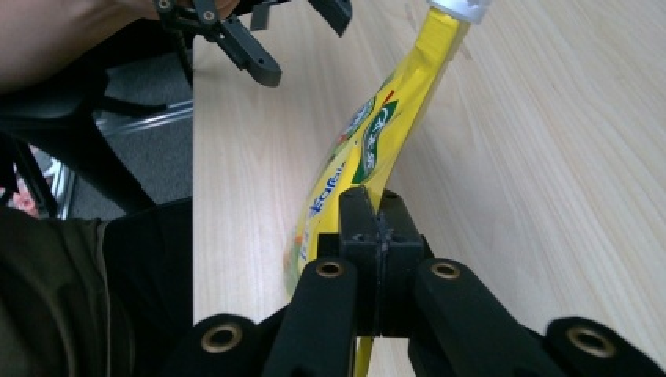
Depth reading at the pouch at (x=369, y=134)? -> 11.4 cm
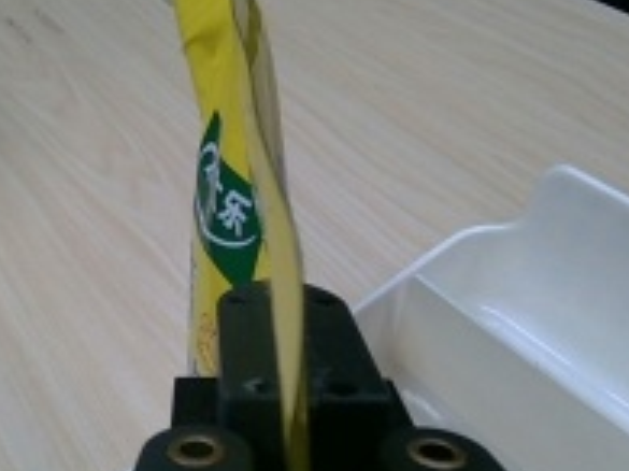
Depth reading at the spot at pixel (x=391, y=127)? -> 45.7 cm
